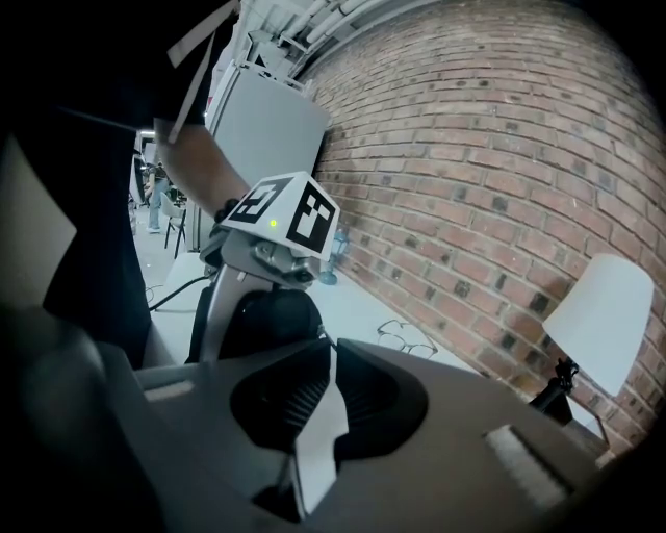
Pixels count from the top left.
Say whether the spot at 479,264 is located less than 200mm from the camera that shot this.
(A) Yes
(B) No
(B)
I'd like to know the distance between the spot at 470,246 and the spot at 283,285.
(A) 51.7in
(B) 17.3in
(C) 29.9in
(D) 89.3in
(B)
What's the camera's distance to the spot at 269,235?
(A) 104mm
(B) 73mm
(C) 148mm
(A)
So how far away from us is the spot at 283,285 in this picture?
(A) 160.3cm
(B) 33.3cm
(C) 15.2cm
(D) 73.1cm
(C)
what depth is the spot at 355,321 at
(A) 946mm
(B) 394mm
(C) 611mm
(B)
